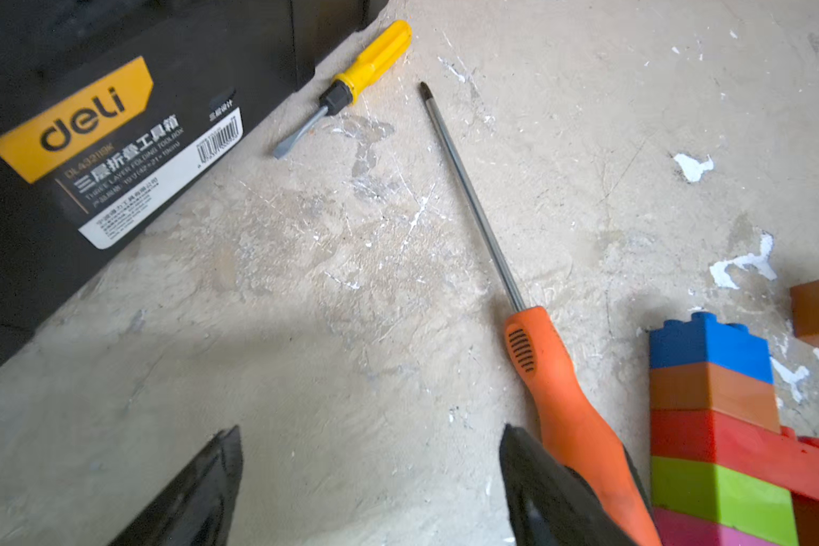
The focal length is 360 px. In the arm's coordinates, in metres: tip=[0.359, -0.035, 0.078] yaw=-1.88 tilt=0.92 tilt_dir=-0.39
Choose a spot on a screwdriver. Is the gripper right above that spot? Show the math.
Screwdriver: pixel (381, 54)
Where the gripper would land: (359, 441)
Offset right in the image ≈ 0.008 m
Offset up in the image ≈ 0.203 m
Image right, in the arm's axes = (cos(yaw), sin(yaw)) = (cos(-1.88), sin(-1.88)) = (-0.304, -0.953)
Image up, in the arm's axes = (-sin(yaw), cos(yaw)) = (0.953, -0.304)
Move = offset right × image right + offset up × image up = 0.008 × (-0.304, -0.953) + 0.203 × (0.953, -0.304) = (0.191, -0.069) m
New position = tip + move = (0.359, -0.035) + (0.191, -0.069) = (0.550, -0.104) m
Distance to move = √(0.191² + (-0.069)²) = 0.203 m
Lined up (within 0.02 m)? 0.203 ≥ 0.02, so no
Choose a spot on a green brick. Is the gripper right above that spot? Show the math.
Green brick: pixel (708, 491)
Where the gripper would land: (359, 441)
Offset right in the image ≈ 0.134 m
Offset up in the image ≈ -0.016 m
Image right, in the arm's axes = (cos(yaw), sin(yaw)) = (cos(-1.88), sin(-1.88)) = (-0.304, -0.953)
Image up, in the arm's axes = (-sin(yaw), cos(yaw)) = (0.953, -0.304)
Move = offset right × image right + offset up × image up = 0.134 × (-0.304, -0.953) + (-0.016) × (0.953, -0.304) = (-0.056, -0.123) m
New position = tip + move = (0.359, -0.035) + (-0.056, -0.123) = (0.303, -0.158) m
Distance to move = √((-0.056)² + (-0.123)²) = 0.135 m
Lined up (within 0.02 m)? 0.135 ≥ 0.02, so no
